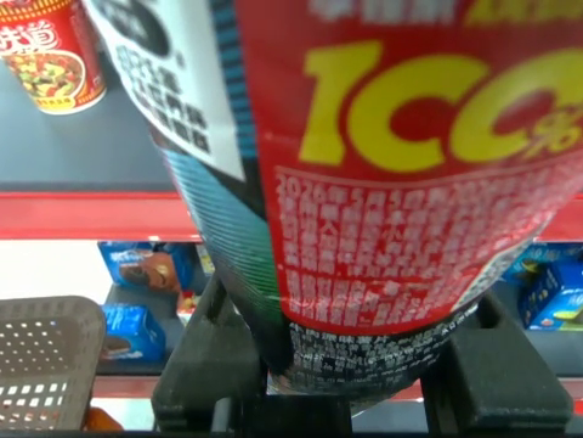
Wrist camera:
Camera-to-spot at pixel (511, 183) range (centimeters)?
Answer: 3.7
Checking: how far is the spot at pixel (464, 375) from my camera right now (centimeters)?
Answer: 6.6
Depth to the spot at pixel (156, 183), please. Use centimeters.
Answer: 28.4
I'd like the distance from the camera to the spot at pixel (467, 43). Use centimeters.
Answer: 2.9
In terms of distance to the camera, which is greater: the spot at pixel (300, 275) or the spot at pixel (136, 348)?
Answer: spot at pixel (136, 348)
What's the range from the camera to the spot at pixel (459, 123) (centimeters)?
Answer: 3.3
